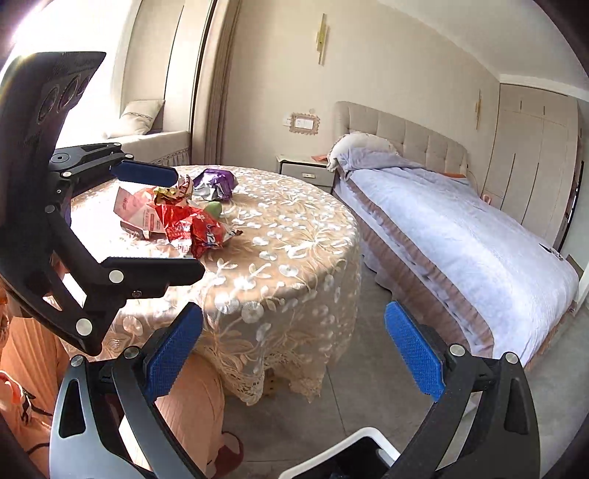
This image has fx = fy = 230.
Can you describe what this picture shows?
A black gripper with blue pads reaches towards colourful shiny packets on a cloth-covered table in a bedroom, with a bed and a nightstand behind.
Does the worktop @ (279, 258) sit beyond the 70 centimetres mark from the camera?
no
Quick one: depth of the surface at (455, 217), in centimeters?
83.1
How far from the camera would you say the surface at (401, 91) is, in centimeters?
181.3
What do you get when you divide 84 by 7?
Dividing 84 by 7 gives 12.
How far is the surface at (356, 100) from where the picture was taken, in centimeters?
184.9
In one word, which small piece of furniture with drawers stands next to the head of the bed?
Nightstand
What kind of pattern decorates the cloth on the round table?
White floral lace
